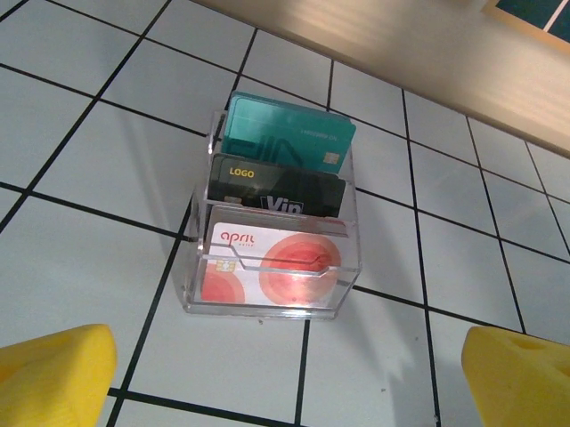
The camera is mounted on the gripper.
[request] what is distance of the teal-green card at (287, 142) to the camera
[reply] Around 24.5 centimetres.
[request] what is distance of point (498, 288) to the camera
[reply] Around 31.9 centimetres.
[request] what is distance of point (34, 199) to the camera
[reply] Around 22.4 centimetres.
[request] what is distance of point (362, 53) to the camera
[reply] Around 46.5 centimetres.
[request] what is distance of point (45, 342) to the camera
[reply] Around 7.9 centimetres.
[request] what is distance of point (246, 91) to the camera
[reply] Around 35.0 centimetres.
